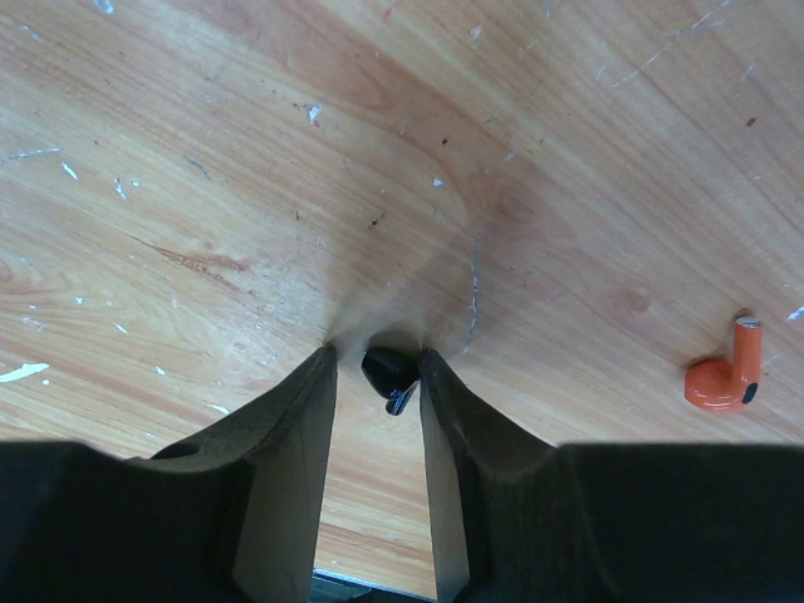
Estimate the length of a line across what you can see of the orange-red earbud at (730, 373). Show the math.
Physical size ≈ 2.5 cm
Opposite edges: (699, 406), (760, 343)
Apparent size = √((760 - 699)² + (406 - 343)²) = 88 px
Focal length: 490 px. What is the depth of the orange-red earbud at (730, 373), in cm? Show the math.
Depth = focal length × physical size / apparent size = 490 × 2.5 / 88 = 13.9 cm
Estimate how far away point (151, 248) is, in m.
0.12
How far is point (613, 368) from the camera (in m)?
0.15
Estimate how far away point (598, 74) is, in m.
0.09
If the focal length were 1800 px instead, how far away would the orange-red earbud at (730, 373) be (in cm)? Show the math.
Depth = focal length × physical size / apparent size = 1800 × 2.5 / 88 = 51.1 cm
